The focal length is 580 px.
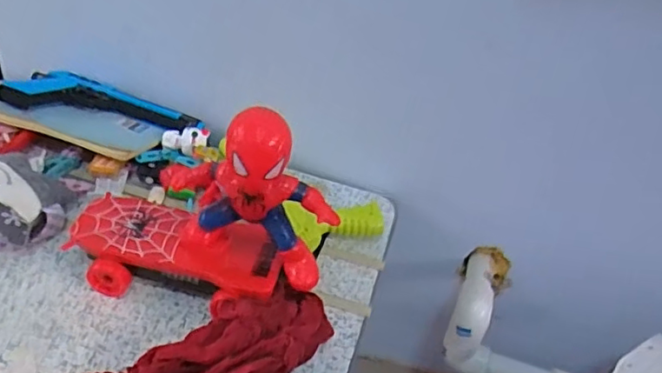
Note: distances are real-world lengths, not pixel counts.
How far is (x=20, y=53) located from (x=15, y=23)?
3.9 cm

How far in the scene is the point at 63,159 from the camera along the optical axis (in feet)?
2.16

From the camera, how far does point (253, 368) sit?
46.3cm

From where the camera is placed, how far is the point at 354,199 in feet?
2.35

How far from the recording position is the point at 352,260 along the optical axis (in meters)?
0.63

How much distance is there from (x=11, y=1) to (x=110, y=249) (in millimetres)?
421

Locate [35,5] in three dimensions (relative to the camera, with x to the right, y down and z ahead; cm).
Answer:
(-37.8, -23.1, 74.1)

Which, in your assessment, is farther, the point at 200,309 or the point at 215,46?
the point at 215,46

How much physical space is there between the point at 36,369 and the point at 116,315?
0.08 meters

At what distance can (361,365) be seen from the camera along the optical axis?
2.920 ft

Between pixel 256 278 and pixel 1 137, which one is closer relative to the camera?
pixel 256 278

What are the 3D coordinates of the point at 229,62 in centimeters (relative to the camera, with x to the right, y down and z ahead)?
(-15.2, -18.6, 86.9)

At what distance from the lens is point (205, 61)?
2.786 feet

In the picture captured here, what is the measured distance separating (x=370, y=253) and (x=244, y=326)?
199 mm

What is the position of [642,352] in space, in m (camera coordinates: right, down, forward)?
(0.337, 0.179, 0.626)

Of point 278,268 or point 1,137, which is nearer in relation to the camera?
point 278,268

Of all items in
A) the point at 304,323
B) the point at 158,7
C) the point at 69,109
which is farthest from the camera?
the point at 158,7

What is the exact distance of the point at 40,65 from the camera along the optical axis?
2.571 feet

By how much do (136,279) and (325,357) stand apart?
195 millimetres

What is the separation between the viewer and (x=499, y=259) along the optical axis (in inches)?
28.92

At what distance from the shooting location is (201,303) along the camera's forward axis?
1.791 feet

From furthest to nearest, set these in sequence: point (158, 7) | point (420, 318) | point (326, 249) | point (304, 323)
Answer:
point (420, 318) > point (158, 7) > point (326, 249) > point (304, 323)

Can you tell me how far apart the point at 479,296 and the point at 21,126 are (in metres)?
0.57
